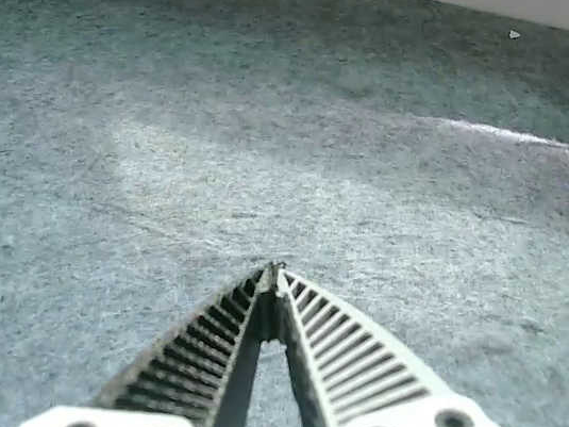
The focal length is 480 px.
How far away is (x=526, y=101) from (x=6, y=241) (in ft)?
1.065

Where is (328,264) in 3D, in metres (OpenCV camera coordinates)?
(0.021, 0.025, 0.231)

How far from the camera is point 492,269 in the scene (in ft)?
0.770

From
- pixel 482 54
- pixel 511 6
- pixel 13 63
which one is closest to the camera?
pixel 13 63

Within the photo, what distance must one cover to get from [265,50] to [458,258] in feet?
0.661

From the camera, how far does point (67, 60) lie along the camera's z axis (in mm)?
319

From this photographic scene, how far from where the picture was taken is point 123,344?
0.201 metres

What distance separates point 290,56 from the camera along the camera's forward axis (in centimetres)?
33.9

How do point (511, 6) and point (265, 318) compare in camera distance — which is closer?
point (265, 318)

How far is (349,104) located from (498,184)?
10.5 cm

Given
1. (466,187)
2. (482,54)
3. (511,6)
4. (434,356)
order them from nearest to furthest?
(434,356), (466,187), (482,54), (511,6)

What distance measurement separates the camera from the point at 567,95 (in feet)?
1.096

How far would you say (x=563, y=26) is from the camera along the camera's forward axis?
0.394 m

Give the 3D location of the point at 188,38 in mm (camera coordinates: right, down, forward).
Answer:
(-68, -125, 345)

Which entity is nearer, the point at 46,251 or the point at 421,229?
the point at 46,251

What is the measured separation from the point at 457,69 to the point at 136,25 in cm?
23.6

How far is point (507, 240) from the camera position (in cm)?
24.8

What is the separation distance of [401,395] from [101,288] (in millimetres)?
166

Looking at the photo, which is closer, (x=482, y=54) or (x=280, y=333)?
(x=280, y=333)

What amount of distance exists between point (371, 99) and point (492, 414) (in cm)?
20.1

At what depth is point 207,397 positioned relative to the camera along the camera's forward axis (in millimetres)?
87

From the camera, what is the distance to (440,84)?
1.088ft

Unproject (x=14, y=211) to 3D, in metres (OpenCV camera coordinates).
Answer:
(-0.131, -0.001, 0.240)
